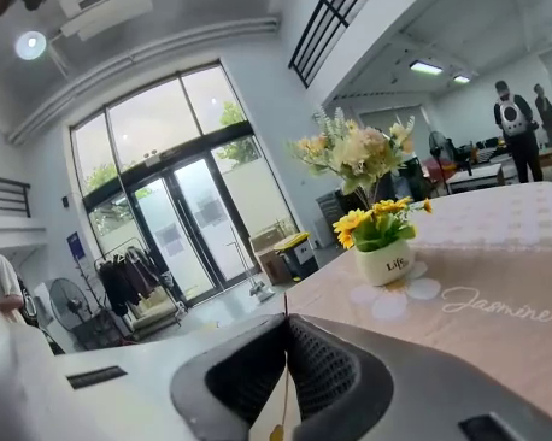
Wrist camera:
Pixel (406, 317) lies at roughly 0.21 meters from the camera.
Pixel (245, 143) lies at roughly 3.27 meters from the camera.
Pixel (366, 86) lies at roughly 3.03 meters from the camera.
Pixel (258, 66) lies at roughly 3.04 meters from the camera.
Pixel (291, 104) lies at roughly 3.15 meters from the camera.
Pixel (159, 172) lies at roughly 2.85 meters from the camera.
